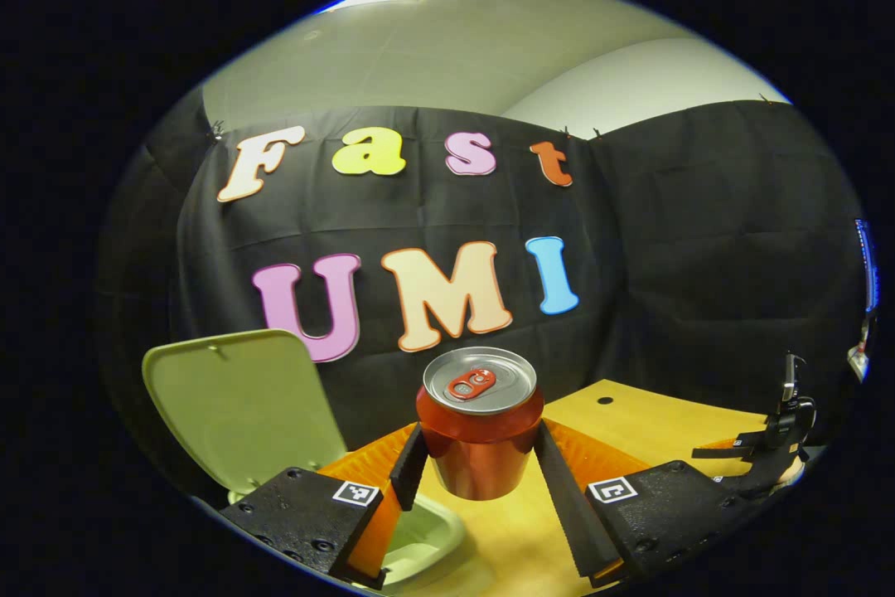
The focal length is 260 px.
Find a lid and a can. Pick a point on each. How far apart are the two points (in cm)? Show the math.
Lid: pixel (470, 363), depth ≈ 11.5 cm
Can: pixel (477, 396), depth ≈ 9.8 cm
Gap across the image ≈ 1.2 cm
Depth gap = 11.5 - 9.8 = 1.7 cm
Straight-line distance = √(gap across the image² + depth gap²) = √(1.2² + 1.7²) = 2.1 cm
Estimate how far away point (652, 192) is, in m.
0.768
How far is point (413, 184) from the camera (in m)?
0.679
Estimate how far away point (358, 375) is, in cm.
57.6
